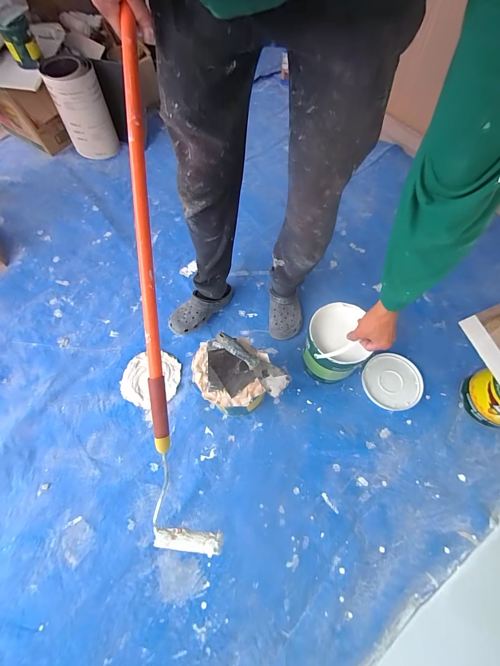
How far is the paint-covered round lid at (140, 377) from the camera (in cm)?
91.4
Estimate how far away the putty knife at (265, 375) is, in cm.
70.0
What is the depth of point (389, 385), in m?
0.876
